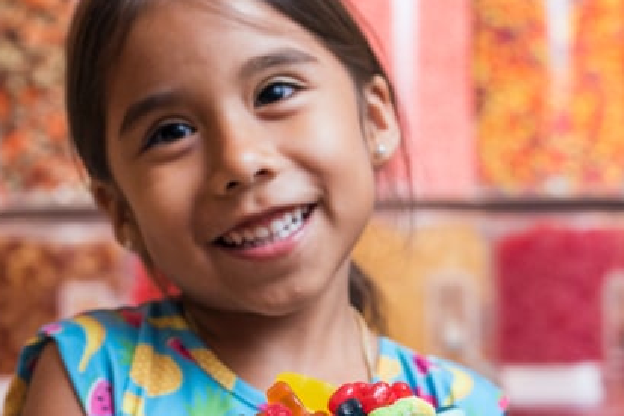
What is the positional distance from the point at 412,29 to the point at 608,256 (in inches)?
14.9

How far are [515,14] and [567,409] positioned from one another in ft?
1.67

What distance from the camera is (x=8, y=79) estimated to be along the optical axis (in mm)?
1674

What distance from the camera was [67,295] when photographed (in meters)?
1.59

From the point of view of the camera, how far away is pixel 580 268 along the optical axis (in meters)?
1.60

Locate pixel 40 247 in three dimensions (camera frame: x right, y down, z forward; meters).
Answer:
(-0.32, 0.05, 1.60)

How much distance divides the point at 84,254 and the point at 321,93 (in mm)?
779

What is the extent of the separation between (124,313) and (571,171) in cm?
85

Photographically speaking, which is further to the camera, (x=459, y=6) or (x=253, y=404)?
(x=459, y=6)

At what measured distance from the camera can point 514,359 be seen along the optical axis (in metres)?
1.61

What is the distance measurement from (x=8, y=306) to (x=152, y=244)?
78 cm

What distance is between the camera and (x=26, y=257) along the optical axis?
5.24 ft

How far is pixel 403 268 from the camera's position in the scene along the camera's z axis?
1.63m

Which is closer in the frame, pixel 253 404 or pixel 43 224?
pixel 253 404

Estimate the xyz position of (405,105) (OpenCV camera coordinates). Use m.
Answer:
(0.12, -0.13, 1.69)

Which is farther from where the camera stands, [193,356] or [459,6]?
[459,6]

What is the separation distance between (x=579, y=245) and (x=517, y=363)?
16 centimetres

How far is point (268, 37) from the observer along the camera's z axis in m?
0.87

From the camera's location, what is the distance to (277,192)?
84 centimetres

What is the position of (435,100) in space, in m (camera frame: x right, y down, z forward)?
(0.15, -0.14, 1.69)

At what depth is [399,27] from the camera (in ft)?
5.61
